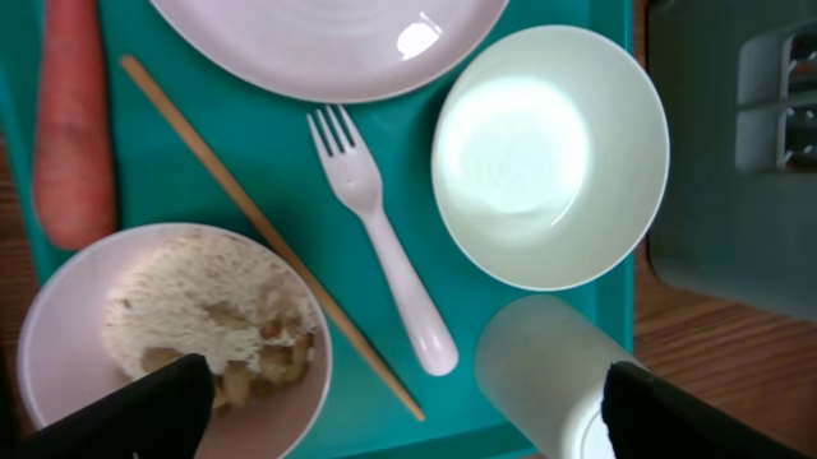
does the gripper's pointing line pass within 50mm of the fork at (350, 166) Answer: yes
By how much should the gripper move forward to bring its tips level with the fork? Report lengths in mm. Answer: 139
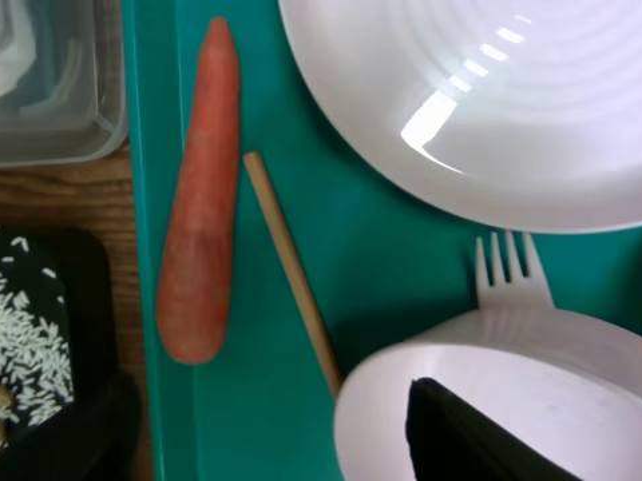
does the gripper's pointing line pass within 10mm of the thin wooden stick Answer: no
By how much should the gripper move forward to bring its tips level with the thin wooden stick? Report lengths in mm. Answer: 97
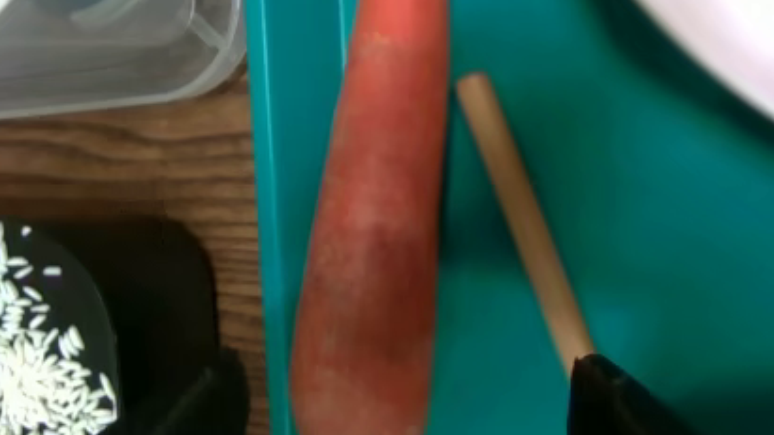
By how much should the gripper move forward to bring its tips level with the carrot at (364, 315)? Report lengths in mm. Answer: 19
